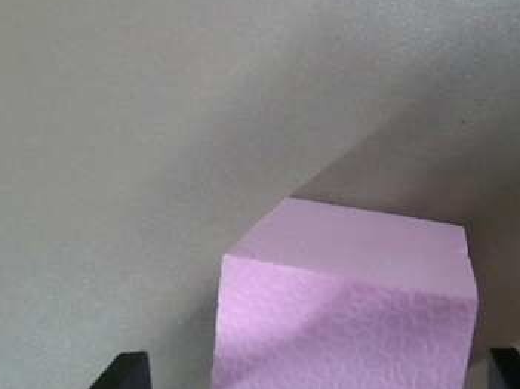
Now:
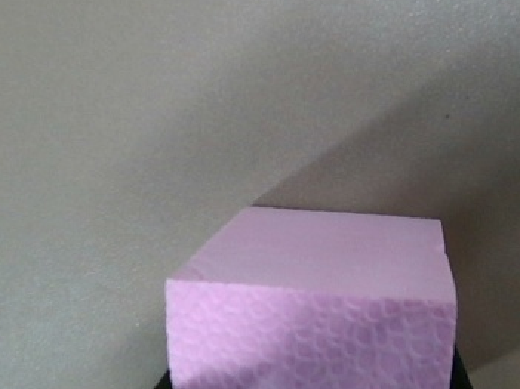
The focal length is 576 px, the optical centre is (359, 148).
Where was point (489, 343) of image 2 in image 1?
[507, 331]
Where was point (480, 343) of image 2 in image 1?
[499, 332]
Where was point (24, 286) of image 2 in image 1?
[74, 289]
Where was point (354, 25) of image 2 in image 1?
[375, 41]
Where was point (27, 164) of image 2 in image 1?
[76, 176]
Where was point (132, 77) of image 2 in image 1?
[172, 94]
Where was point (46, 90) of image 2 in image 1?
[93, 108]
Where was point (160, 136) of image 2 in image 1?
[199, 147]
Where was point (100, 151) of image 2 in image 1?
[143, 162]
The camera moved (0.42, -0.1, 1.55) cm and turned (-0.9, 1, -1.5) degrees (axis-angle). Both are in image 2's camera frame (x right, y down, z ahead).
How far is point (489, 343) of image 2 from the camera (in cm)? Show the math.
Same point in image 1: (507, 331)
Lens distortion: small
With the camera's turn undone = (507, 331) rotated by (0.9, -1, 1.5) degrees = (491, 324)
Parallax in y = 324 − 343 = -19 px
Pixels from centre = 324 − 148 = 176 px
Depth = (focal length × move down − pixels from centre × move ahead) / parallax = (576 × (-0.1) − 176 × 1.55) / (-19) = (-57.6 − 272.8) / (-19) = -330.4 / (-19) = 17.4 cm
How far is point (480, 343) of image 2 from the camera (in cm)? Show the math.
Same point in image 1: (499, 332)
Lens distortion: small
With the camera's turn undone = (499, 332) rotated by (0.9, -1, 1.5) degrees = (483, 325)
Parallax in y = 325 − 343 = -18 px
Pixels from centre = 325 − 148 = 177 px
Depth = (focal length × move down − pixels from centre × move ahead) / parallax = (576 × (-0.1) − 177 × 1.55) / (-18) = (-57.6 − 274.35) / (-18) = -331.95 / (-18) = 18.4 cm
